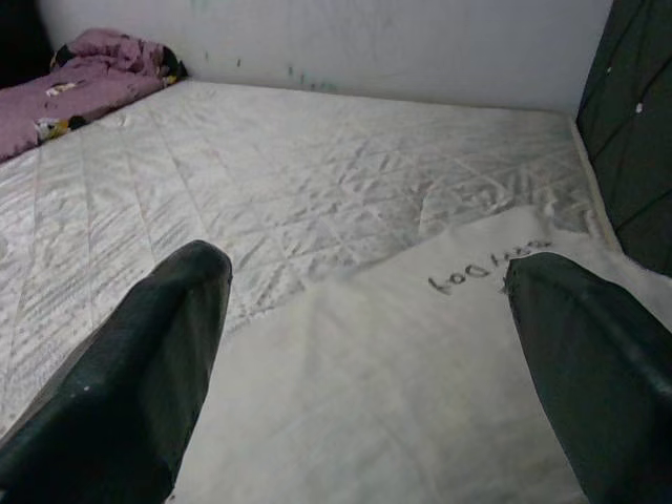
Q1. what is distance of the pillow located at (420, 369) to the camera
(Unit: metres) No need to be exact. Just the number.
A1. 0.31

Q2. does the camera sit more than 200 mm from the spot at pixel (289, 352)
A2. yes

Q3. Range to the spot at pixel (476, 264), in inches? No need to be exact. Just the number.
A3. 16

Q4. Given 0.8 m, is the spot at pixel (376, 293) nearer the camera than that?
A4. yes

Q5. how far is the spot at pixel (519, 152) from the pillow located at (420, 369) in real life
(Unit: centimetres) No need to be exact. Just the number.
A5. 79

